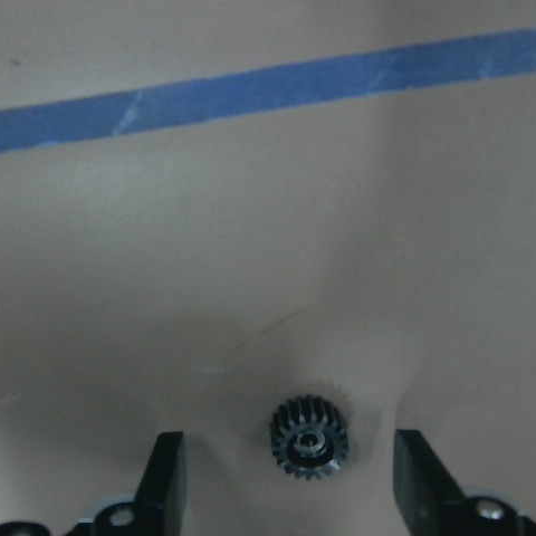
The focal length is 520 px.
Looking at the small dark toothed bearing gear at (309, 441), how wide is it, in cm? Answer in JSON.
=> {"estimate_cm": 2.2}
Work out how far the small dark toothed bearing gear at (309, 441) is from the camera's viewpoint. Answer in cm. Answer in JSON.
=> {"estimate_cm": 15.2}
